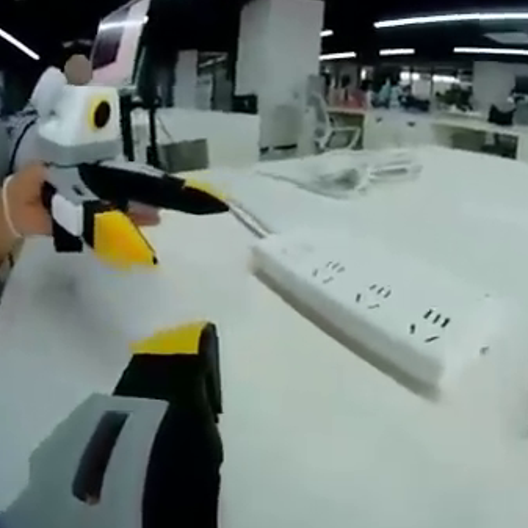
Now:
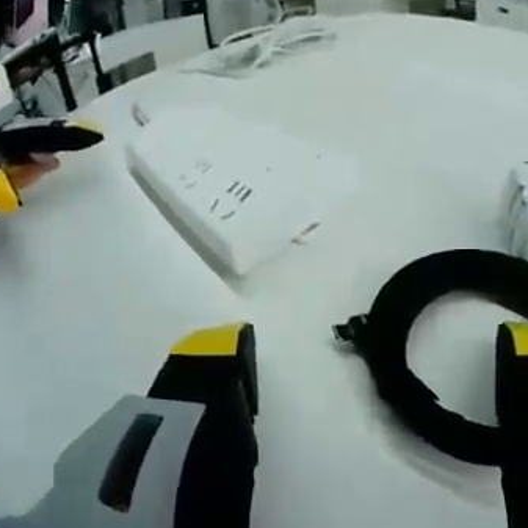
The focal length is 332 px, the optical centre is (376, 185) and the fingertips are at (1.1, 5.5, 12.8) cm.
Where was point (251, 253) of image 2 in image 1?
[448, 371]
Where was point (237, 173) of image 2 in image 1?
[423, 300]
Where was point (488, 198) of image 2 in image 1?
out of view
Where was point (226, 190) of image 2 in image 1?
[421, 316]
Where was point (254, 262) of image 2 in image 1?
[446, 378]
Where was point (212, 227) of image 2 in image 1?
[416, 348]
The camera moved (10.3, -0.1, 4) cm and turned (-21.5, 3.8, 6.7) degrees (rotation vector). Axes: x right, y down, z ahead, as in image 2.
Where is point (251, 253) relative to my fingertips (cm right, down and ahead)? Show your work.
Same point in image 1: (448, 371)
Lens distortion: too large to triangulate
Estimated depth ≈ 15.9 cm
Right of the camera ≈ -6.4 cm
Down from the camera ≈ 3.5 cm
From the fingertips = (right, down, depth) − fingertips = (-6.4, 3.5, 15.9) − (1.1, 5.5, 12.8) = (-7.5, -2.0, 3.1) cm
Would closing now pinch that exact spot? no
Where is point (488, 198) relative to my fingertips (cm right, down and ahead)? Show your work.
Same point in image 1: out of view, so can't triangulate
Estimated depth ≈ 20.7 cm
Right of the camera ≈ 7.2 cm
Down from the camera ≈ 0.9 cm
From the fingertips = (right, down, depth) − fingertips = (7.2, 0.9, 20.7) − (1.1, 5.5, 12.8) = (6.1, -4.6, 7.9) cm
Would closing now pinch that exact spot? no
